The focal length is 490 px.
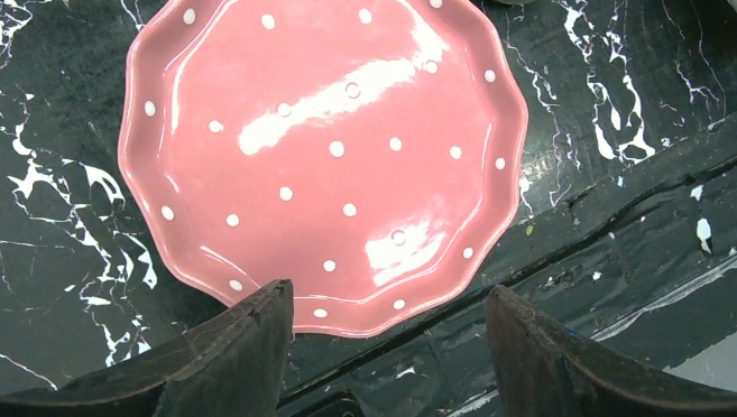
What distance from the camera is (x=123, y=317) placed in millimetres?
293

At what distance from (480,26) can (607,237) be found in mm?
180

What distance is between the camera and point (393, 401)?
32.2cm

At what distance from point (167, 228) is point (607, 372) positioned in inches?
7.94

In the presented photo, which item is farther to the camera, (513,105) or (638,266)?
(638,266)

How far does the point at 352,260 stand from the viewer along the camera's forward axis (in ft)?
0.833

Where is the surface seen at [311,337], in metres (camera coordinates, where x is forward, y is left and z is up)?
(0.311, 0.036, -0.084)

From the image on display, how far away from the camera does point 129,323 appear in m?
0.294

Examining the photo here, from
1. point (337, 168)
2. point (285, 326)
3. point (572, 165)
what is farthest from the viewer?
point (572, 165)

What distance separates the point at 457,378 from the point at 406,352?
41mm

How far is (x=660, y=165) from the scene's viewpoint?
1.088 feet

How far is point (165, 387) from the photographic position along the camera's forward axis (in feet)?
0.232

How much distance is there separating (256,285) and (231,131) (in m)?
0.077

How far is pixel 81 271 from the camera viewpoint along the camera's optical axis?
0.288 metres

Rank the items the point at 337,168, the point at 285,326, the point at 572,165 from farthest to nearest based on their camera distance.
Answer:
1. the point at 572,165
2. the point at 337,168
3. the point at 285,326

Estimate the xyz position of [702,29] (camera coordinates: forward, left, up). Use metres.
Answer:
(0.325, -0.231, 0.124)

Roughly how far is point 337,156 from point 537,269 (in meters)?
0.169

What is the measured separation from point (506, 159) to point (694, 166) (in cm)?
18.0

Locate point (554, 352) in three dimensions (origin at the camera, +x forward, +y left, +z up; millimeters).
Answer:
(86, -34, -26)

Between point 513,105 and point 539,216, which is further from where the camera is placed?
point 539,216

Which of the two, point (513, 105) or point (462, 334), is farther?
point (462, 334)

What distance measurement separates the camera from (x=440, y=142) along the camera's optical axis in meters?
0.260

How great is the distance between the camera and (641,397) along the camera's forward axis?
59 mm
